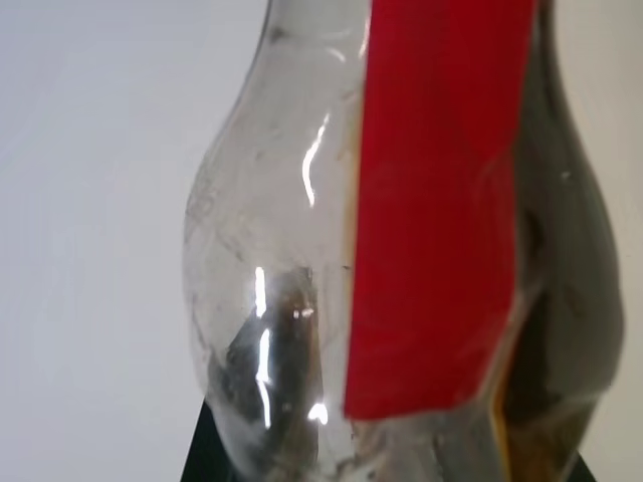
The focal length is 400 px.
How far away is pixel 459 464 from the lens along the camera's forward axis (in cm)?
6.9

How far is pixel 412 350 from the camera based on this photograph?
127 millimetres

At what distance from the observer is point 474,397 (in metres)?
0.08

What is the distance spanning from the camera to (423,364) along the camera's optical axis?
4.38 inches

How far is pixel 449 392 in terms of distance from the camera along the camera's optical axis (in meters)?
0.10

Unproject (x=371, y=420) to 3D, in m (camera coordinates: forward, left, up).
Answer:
(0.078, -0.010, -0.035)

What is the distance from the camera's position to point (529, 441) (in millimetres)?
89

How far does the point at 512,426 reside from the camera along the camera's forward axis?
0.08 m

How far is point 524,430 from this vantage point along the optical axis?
0.09m

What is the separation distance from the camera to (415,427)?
0.07 metres
